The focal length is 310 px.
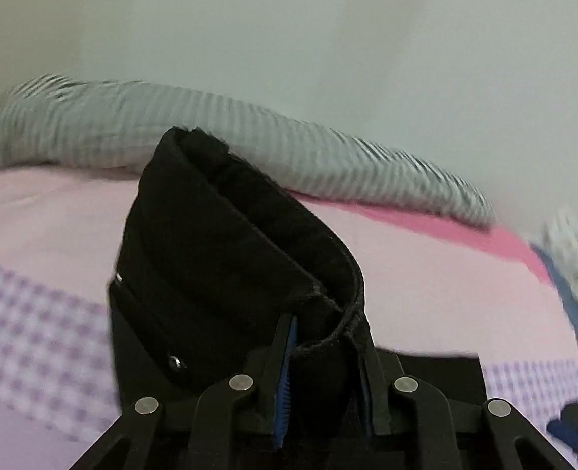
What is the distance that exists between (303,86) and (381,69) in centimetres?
14.0

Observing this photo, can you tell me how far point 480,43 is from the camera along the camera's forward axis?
16.08 inches

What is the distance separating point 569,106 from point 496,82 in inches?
9.83

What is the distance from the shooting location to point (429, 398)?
2.52 inches

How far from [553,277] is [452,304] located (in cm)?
53.8

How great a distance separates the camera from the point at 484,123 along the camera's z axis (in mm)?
523

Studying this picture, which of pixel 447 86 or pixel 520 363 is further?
pixel 447 86

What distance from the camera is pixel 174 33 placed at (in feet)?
1.346

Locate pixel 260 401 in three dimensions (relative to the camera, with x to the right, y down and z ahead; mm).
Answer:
(-8, 42, 71)

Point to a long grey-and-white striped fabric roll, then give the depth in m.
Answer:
(209,109), 0.396 m

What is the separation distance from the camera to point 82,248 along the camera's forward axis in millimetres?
290

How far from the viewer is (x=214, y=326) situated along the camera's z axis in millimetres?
135

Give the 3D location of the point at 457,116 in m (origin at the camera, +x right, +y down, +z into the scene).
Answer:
(0.326, -0.238, 0.518)

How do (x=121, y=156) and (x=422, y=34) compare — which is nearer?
(x=121, y=156)

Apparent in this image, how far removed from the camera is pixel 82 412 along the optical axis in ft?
0.601

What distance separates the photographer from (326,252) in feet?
0.425

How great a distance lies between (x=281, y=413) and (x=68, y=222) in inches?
14.13
